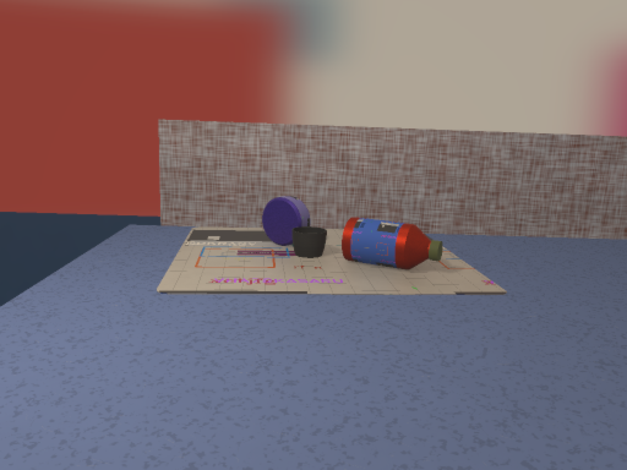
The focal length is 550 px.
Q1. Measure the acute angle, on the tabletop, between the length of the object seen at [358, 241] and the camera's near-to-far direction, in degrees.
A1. 63

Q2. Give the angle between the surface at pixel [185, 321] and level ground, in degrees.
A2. 0

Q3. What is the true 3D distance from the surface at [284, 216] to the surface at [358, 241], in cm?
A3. 16.6

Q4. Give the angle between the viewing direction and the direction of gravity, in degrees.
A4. 78

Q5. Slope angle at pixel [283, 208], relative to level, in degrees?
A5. 89

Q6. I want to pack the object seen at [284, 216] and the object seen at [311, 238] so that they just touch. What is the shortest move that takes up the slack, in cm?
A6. 0.9

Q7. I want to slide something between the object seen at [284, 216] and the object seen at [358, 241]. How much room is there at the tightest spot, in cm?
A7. 9.6

